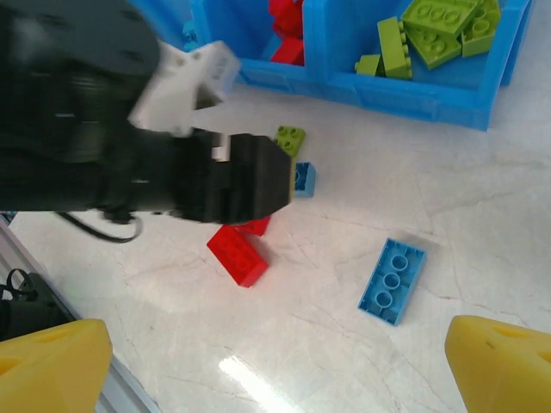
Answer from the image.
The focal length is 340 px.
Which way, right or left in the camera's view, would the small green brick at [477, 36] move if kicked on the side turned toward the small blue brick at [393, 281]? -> Right.
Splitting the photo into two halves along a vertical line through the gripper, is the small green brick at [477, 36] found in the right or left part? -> Right.
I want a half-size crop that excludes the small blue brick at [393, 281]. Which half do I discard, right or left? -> Right.
